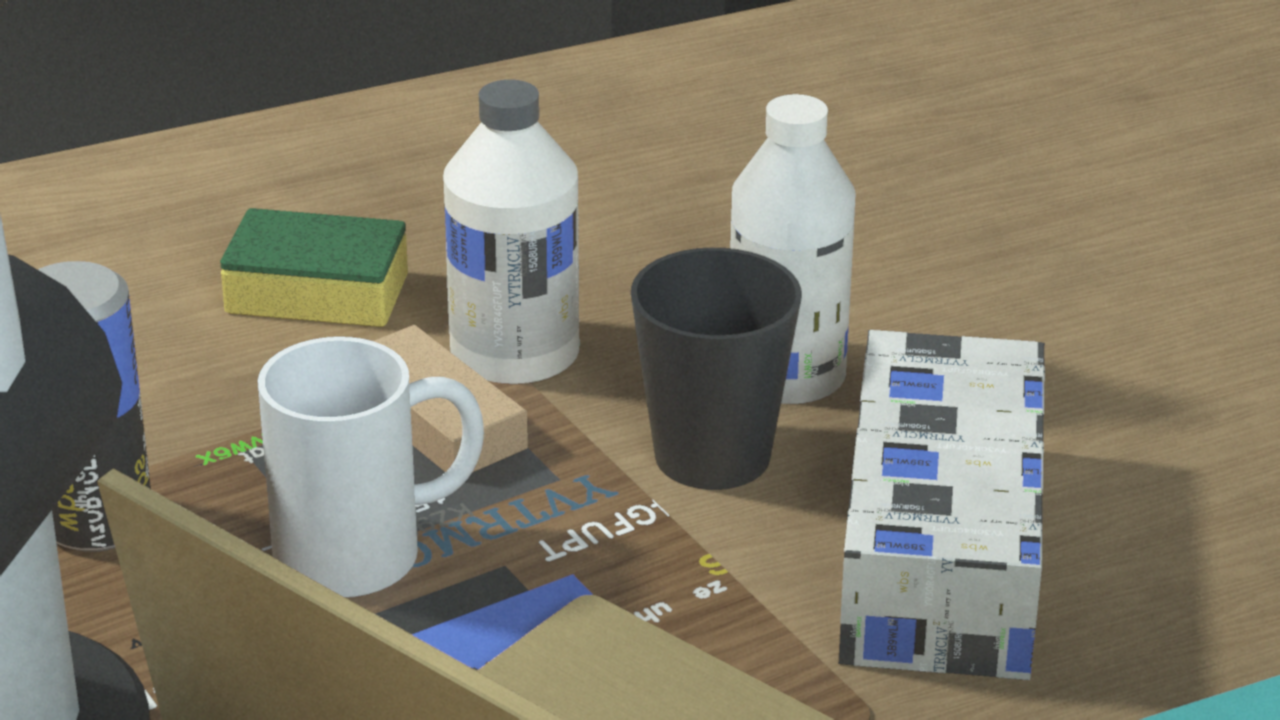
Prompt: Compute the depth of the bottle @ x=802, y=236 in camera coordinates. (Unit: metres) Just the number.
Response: 1.41

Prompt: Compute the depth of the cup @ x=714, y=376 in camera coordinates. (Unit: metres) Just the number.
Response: 1.36

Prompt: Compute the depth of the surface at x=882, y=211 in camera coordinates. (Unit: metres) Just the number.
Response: 1.63

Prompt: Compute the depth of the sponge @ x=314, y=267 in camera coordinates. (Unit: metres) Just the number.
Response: 1.51

